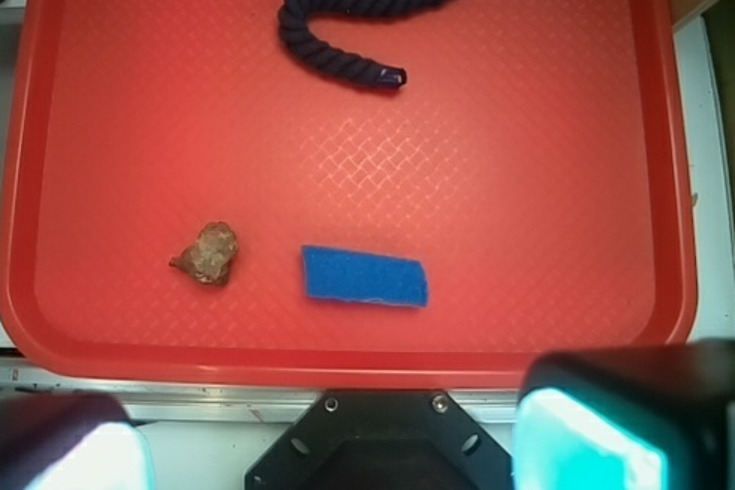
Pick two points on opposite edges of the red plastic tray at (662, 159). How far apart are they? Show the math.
Physical span ~ 40.7 cm
Opposite edges: (9, 140), (684, 147)
Apparent span = sqrt((684 - 9)**2 + (147 - 140)**2) = 675 px
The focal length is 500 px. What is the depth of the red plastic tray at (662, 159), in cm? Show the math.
Depth = focal length * physical span / apparent span = 500 * 40.7 / 675 = 30.1 cm
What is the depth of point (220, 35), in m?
0.31
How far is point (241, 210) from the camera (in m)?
0.29
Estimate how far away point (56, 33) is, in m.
0.31
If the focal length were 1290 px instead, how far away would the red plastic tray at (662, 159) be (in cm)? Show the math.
Depth = focal length * physical span / apparent span = 1290 * 40.7 / 675 = 77.8 cm
